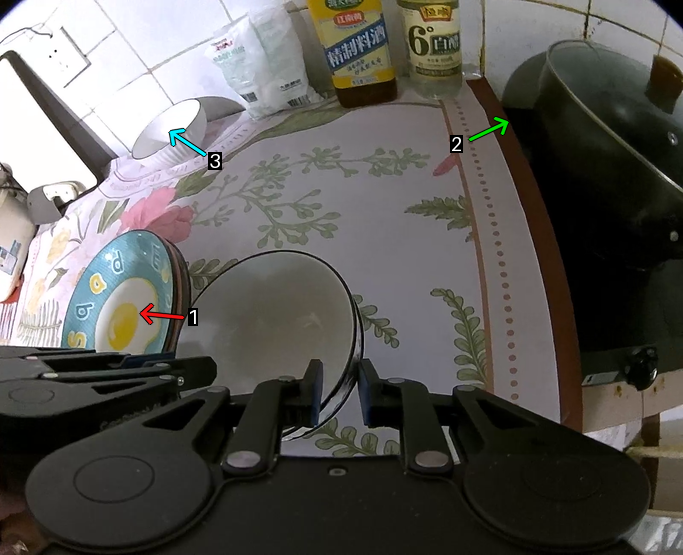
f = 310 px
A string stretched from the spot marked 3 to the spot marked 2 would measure 45.8 cm.
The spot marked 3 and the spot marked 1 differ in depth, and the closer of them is the spot marked 1.
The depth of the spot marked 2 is 28.6 cm.
